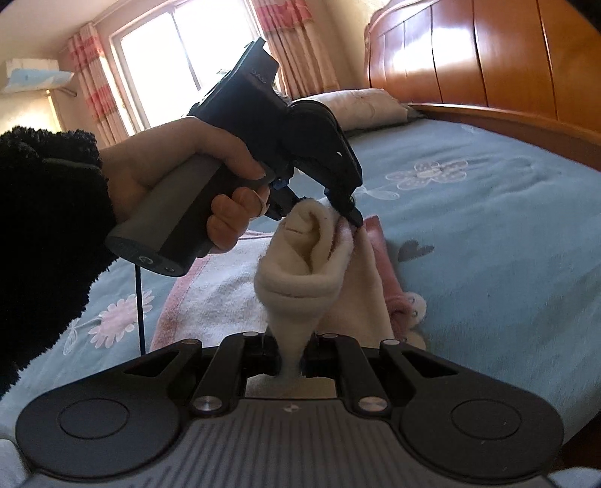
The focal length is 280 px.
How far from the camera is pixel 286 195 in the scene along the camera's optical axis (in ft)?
0.875

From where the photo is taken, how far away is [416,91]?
89.7 cm

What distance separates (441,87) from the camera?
27.63 inches

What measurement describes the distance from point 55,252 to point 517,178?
1.715 ft

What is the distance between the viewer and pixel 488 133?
526mm

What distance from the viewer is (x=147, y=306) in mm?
384

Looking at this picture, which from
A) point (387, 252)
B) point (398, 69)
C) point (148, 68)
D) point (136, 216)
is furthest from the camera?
point (148, 68)

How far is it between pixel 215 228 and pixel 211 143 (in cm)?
5.1

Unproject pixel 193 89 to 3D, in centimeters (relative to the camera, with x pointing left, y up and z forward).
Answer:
(94.1, 159.9, 221.5)

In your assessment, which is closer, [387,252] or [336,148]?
[336,148]

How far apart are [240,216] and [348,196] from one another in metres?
0.103

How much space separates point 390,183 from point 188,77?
8.496 ft

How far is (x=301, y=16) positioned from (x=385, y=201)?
7.717 feet

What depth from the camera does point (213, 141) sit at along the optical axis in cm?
15.1

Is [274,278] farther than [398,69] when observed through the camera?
No

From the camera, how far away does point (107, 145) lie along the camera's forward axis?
2170 millimetres

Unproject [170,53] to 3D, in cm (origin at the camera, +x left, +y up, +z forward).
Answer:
(117.9, 197.6, 199.3)

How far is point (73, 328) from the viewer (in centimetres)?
39.8

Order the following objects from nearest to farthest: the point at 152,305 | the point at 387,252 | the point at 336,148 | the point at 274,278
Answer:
the point at 274,278 → the point at 336,148 → the point at 387,252 → the point at 152,305

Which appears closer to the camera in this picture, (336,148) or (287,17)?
(336,148)

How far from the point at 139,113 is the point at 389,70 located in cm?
237.7

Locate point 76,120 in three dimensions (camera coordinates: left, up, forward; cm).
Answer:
(220.8, 139.7, 196.8)

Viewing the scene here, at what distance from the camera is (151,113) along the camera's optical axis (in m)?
2.281
